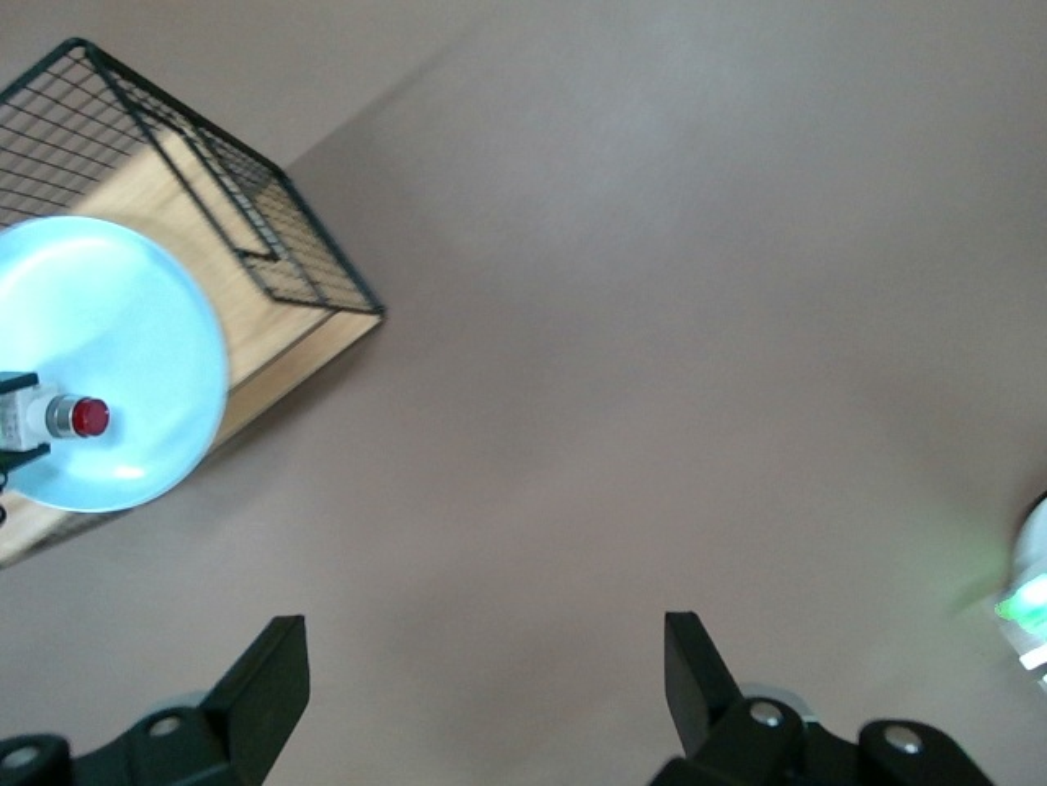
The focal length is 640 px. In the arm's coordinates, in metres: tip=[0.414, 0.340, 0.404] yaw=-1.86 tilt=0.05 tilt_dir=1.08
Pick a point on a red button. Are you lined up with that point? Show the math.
Red button: pixel (89, 418)
Going straight down, the gripper lands at: (532, 413)
Error right in the image ~ -0.275 m
Error up in the image ~ 0.024 m
Image right, in the arm's axes = (cos(yaw), sin(yaw)) = (cos(-1.86), sin(-1.86)) = (-0.285, -0.958)
Image up, in the arm's axes = (-sin(yaw), cos(yaw)) = (0.958, -0.285)
Move = error right * image right + error up * image up = -0.275 * (-0.285, -0.958) + 0.024 * (0.958, -0.285) = (0.101, 0.257) m
New position = tip + move = (0.414, 0.340) + (0.101, 0.257) = (0.515, 0.597) m
Length of the move = sqrt(0.101**2 + 0.257**2) = 0.276 m
Lined up (within 0.02 m)? 0.276 >= 0.02, so no
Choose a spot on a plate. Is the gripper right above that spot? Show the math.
Plate: pixel (103, 315)
Going straight down, the gripper lands at: (532, 413)
Error right in the image ~ -0.265 m
Error up in the image ~ 0.089 m
Image right, in the arm's axes = (cos(yaw), sin(yaw)) = (cos(-1.86), sin(-1.86)) = (-0.285, -0.958)
Image up, in the arm's axes = (-sin(yaw), cos(yaw)) = (0.958, -0.285)
Move = error right * image right + error up * image up = -0.265 * (-0.285, -0.958) + 0.089 * (0.958, -0.285) = (0.161, 0.229) m
New position = tip + move = (0.414, 0.340) + (0.161, 0.229) = (0.575, 0.569) m
Length of the move = sqrt(0.161**2 + 0.229**2) = 0.280 m
Lined up (within 0.02 m)? 0.280 >= 0.02, so no
